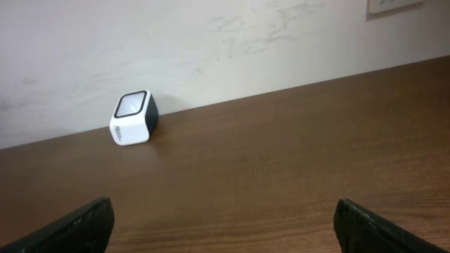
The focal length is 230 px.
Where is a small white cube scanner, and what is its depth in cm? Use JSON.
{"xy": [133, 122], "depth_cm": 51.1}
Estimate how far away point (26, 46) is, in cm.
56.7
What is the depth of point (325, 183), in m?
0.307
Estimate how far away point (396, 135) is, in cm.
35.5
